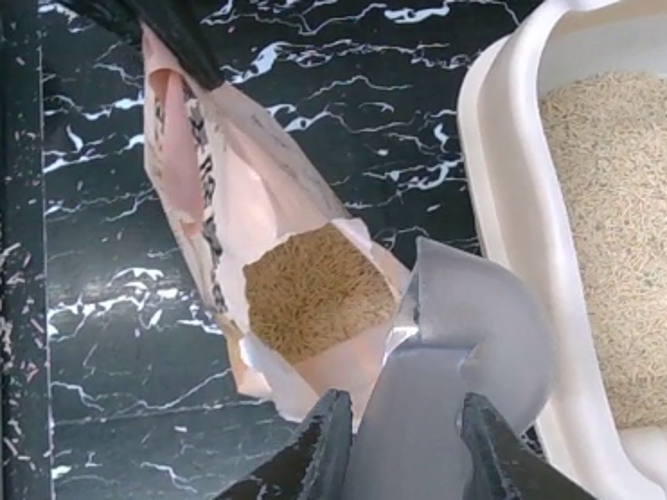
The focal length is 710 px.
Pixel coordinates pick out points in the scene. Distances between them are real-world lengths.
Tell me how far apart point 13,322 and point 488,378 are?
1.493 feet

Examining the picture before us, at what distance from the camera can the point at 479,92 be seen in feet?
1.555

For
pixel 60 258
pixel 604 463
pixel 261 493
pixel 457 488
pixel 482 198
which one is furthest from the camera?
pixel 60 258

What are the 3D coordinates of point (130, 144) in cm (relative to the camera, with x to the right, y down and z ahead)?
(-15.4, -7.9, 57.2)

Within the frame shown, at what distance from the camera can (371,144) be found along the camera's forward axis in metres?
0.560

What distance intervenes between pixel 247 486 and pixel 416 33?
540mm

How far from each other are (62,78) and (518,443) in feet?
1.859

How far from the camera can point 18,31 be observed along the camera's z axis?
0.609 metres

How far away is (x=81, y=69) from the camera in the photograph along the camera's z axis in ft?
1.952

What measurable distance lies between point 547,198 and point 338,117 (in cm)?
23.0

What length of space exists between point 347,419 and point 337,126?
0.453 m

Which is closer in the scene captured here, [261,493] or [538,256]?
[261,493]

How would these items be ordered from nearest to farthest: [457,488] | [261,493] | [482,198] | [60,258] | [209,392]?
[261,493]
[457,488]
[482,198]
[209,392]
[60,258]

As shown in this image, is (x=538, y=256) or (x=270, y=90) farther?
(x=270, y=90)

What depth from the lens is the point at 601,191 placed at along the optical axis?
1.681ft

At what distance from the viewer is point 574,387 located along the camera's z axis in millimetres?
382

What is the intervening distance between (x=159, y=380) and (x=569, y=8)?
1.200 feet

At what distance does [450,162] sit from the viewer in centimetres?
55.1

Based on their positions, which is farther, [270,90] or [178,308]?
[270,90]

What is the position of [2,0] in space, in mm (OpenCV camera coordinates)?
(-262, -197, 618)

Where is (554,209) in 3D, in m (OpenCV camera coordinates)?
(0.122, -0.023, 0.380)

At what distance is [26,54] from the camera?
602 millimetres

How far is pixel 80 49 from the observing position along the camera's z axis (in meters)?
0.601
